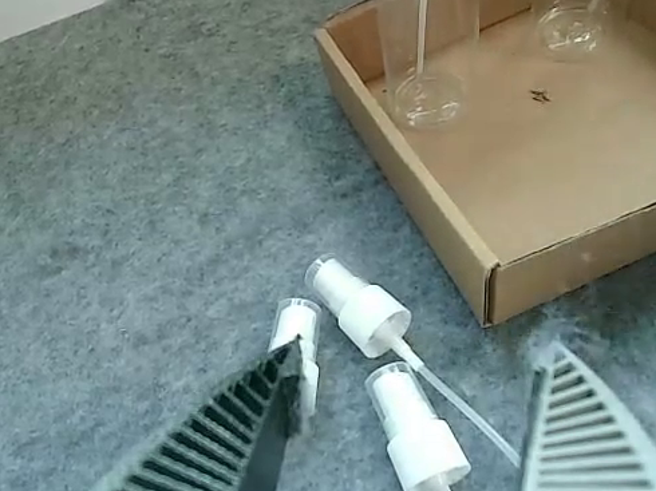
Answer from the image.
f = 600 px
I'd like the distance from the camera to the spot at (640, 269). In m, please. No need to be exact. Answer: 0.24 m
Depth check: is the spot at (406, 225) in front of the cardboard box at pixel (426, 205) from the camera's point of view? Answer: No
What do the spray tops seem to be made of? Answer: White and clear plastic
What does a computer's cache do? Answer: It keeps frequently used data close at hand so it can be accessed faster.
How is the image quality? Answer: The image is somewhat soft and grainy, but the main objects are easy to make out.
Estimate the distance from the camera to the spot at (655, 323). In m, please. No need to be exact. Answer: 0.22 m
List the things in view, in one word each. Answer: Sprayers, bottles, box, gripper, fabric
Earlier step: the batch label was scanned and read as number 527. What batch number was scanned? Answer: The batch number scanned was 527.
